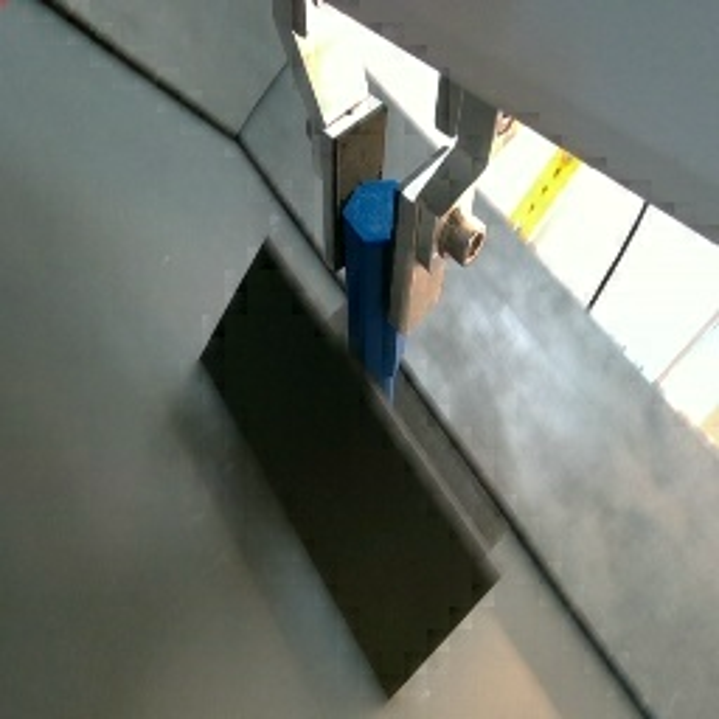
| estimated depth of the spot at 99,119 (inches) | 10.2 |
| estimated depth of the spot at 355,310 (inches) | 5.9 |
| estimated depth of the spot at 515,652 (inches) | 8.8 |
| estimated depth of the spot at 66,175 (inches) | 7.6 |
